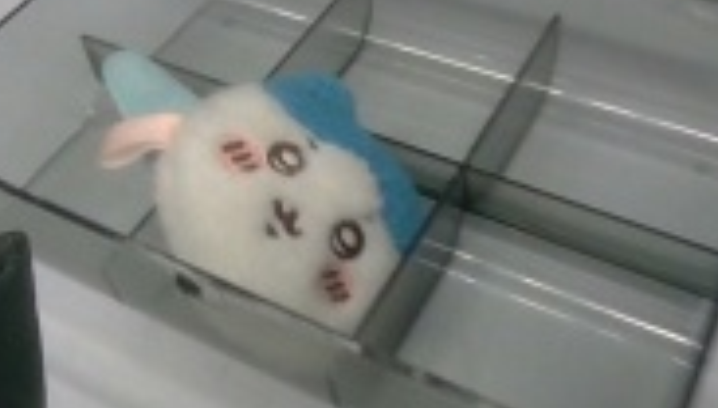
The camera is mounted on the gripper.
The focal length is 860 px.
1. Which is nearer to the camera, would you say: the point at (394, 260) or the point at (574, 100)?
The point at (394, 260)
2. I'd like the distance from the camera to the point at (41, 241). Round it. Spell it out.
Twenty centimetres
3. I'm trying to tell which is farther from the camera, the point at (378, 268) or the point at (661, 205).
The point at (661, 205)
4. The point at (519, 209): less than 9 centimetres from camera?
No
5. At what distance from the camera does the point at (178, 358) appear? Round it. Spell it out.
Twenty centimetres
